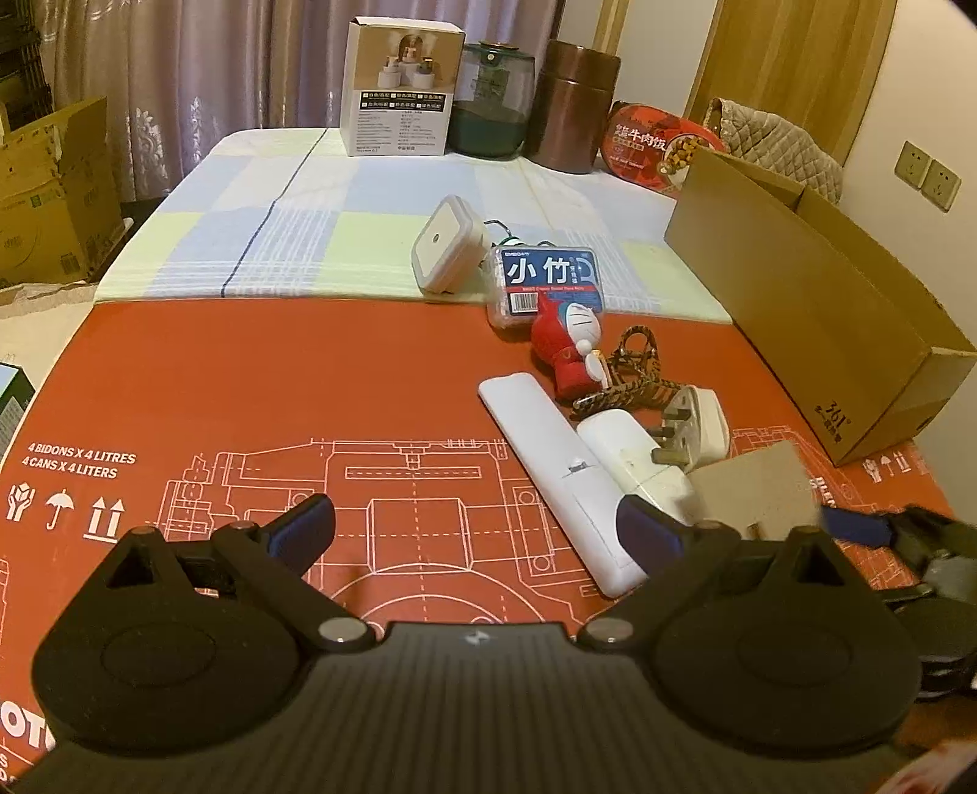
Seen from the camera, the red mat at (x=245, y=391) lies at a depth of 25 cm.
Seen from the camera, the blue labelled box at (x=544, y=281) lies at a depth of 31 cm.
Seen from the camera, the open cardboard box at (x=813, y=306) lies at a depth of 30 cm.
Seen from the camera, the white product box at (x=400, y=86) lies at a depth of 47 cm.
Seen from the camera, the brown canister at (x=574, y=104) lies at a depth of 53 cm.
Seen from the camera, the long white remote at (x=550, y=465) lies at a depth of 23 cm.
Looking at the tan slab at (x=758, y=489) and the white square lamp at (x=446, y=245), the one further back is the white square lamp.
In this image, the depth of the green jar at (x=495, y=104) is roughly 52 cm.
